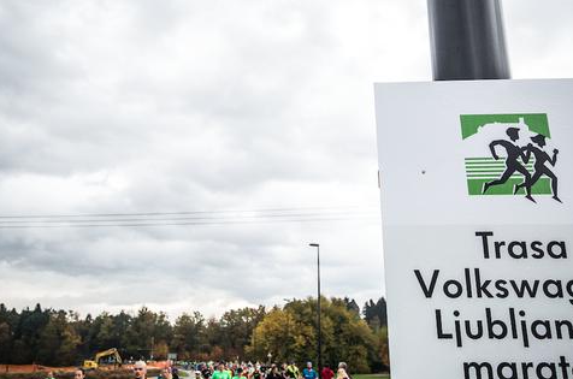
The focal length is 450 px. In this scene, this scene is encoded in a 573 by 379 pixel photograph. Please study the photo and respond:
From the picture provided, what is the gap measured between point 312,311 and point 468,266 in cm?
7337

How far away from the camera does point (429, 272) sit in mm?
1477

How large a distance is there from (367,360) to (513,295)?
80075 mm

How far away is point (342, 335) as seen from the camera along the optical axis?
2908 inches

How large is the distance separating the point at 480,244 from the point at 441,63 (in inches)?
27.4

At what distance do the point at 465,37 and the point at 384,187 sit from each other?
65 centimetres

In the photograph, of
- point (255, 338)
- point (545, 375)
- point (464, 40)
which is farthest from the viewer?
point (255, 338)

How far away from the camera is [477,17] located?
5.50 feet

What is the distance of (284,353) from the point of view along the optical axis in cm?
6547

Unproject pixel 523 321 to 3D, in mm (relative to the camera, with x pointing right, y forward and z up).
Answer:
(752, 1405, -421)

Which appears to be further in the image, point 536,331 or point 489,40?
point 489,40

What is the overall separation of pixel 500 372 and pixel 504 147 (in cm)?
75

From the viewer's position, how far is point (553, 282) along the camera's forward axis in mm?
1436

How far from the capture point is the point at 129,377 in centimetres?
5079

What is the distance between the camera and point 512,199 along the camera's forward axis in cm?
152

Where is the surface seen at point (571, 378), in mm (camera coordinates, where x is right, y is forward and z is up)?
(878, 1356, -583)

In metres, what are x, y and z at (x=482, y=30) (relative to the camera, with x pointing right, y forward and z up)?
(0.73, 1.67, 0.59)

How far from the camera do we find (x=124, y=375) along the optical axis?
50083mm

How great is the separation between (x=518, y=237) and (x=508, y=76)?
0.62 meters

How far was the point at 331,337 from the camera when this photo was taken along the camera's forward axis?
234 feet

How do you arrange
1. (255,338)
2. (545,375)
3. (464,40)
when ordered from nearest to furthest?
1. (545,375)
2. (464,40)
3. (255,338)

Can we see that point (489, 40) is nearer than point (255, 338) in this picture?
Yes

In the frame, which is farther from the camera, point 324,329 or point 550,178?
point 324,329
